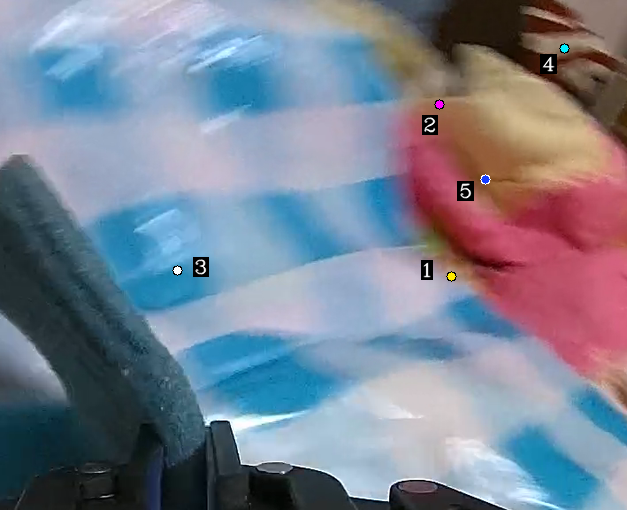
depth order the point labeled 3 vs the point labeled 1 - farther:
The point labeled 1
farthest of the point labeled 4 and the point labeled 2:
The point labeled 4
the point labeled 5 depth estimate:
22.9 in
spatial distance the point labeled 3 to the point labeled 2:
12.5 in
